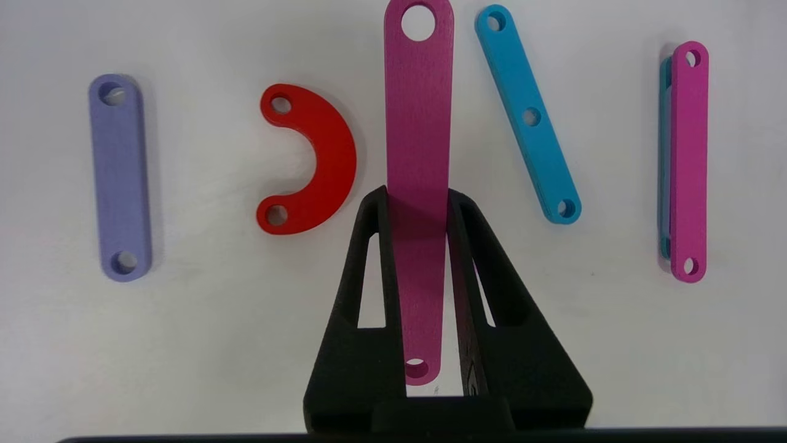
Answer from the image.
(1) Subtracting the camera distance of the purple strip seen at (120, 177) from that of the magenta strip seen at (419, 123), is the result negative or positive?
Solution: negative
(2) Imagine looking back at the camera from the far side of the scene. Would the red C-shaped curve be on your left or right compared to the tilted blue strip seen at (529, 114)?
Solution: right
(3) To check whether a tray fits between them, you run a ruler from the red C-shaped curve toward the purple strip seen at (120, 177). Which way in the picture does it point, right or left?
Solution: left
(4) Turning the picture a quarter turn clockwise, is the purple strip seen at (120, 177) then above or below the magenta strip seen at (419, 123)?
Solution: above
